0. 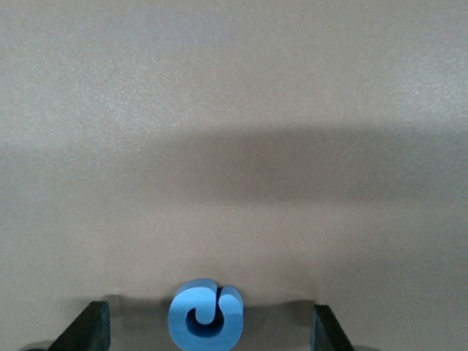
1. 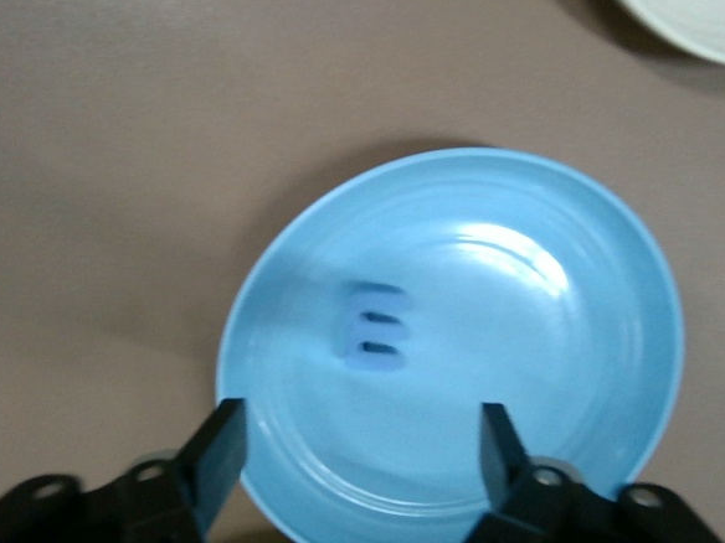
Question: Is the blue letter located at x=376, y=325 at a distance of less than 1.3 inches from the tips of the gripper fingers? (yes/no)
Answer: No

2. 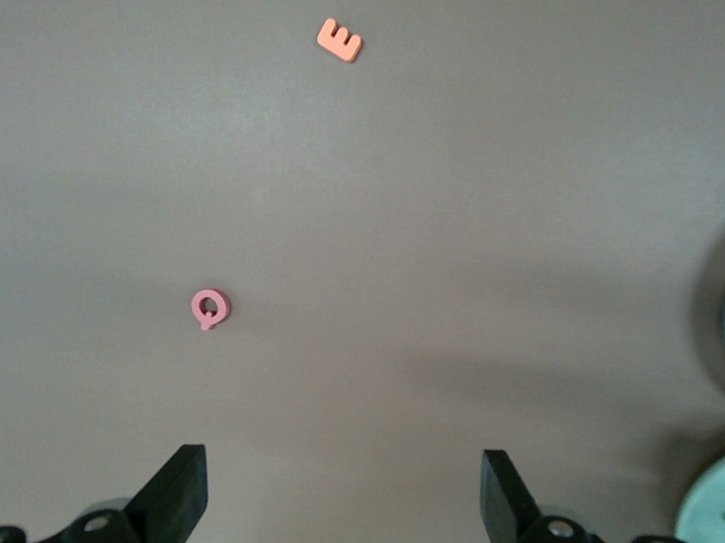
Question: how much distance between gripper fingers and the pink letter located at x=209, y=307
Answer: About 11.9 inches.

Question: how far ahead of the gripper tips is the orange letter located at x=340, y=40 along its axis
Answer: 8.6 inches along the approach axis.

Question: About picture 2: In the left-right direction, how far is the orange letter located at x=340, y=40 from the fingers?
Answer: 0.6 inches left.

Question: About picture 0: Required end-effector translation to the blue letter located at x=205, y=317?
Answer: Approximately 0.0 inches left, 0.5 inches up and 0.8 inches back.

